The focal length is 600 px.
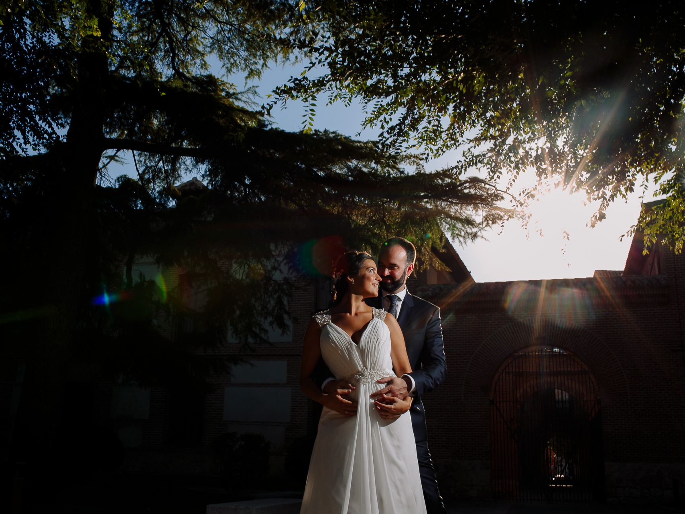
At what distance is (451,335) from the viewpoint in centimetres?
1542

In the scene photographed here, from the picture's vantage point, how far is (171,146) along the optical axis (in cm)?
1025

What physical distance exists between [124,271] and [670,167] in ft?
51.5

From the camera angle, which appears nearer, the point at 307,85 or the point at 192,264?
the point at 307,85

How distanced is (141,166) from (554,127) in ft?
23.6

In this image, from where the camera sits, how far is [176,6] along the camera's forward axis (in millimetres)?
11021

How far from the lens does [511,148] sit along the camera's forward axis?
8.54 meters

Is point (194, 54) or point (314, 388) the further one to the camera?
point (194, 54)

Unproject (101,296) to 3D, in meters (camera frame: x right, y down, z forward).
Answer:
(-4.06, 0.66, 9.99)

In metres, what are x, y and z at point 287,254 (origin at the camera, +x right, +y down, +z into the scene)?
(-0.92, -0.04, 10.02)

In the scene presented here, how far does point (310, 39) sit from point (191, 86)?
3.10 metres

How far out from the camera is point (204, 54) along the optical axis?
12.0 meters

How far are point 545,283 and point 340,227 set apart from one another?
7.64 meters

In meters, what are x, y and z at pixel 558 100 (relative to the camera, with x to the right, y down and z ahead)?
(2.75, -1.98, 7.64)

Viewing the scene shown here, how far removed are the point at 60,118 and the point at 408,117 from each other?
498 centimetres

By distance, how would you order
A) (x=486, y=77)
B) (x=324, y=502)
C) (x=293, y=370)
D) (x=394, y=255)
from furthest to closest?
(x=293, y=370) → (x=486, y=77) → (x=394, y=255) → (x=324, y=502)

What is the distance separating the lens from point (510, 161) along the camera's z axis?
8.70 metres

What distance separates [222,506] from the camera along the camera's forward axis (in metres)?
3.99

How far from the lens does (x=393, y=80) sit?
816 centimetres

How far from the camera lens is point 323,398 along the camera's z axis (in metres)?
2.98

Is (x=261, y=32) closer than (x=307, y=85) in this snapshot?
No

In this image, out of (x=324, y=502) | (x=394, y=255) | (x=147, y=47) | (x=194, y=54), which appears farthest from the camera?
(x=194, y=54)

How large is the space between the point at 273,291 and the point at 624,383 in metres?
8.64
